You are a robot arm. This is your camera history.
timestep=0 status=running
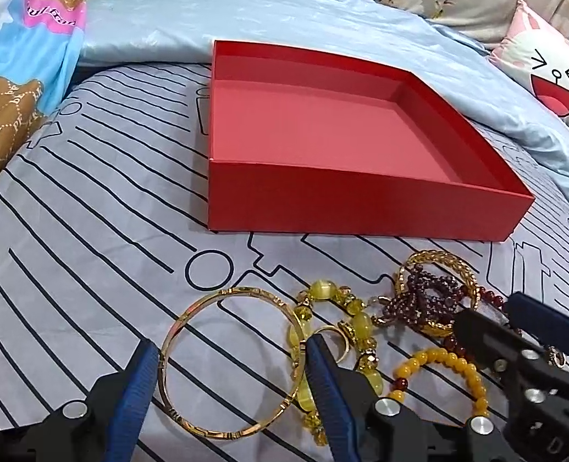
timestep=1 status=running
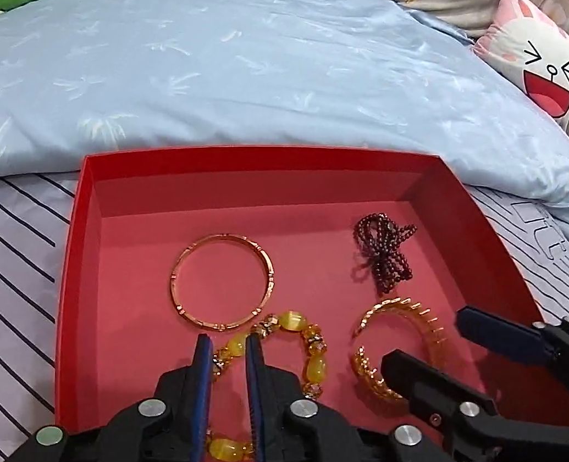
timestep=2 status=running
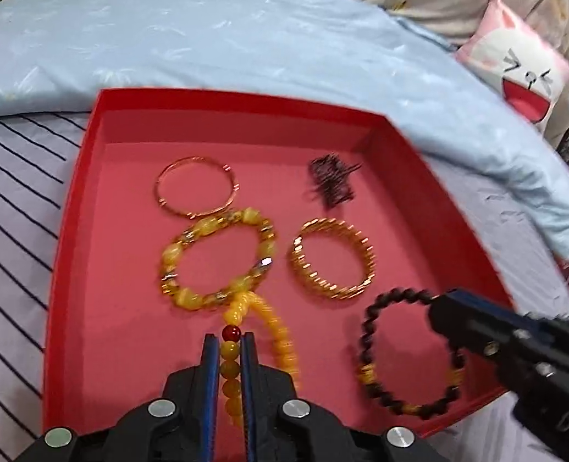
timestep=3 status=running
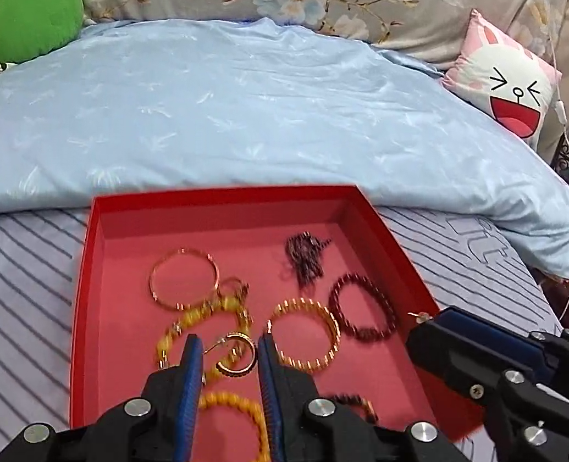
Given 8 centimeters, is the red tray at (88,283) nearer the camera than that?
no
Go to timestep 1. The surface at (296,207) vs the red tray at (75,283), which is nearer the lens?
red tray at (75,283)
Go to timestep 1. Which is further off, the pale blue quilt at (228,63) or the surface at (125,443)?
pale blue quilt at (228,63)
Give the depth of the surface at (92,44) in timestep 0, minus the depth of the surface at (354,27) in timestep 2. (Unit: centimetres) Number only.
-31.5
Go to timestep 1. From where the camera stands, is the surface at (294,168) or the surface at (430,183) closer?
surface at (294,168)
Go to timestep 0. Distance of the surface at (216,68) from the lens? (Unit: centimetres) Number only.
33.5
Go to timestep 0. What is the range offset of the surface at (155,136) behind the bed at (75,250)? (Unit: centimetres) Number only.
8.8
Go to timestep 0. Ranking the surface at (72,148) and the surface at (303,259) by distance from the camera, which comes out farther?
surface at (72,148)
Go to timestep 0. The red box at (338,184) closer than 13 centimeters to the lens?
no
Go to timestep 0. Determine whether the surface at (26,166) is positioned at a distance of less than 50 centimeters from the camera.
yes
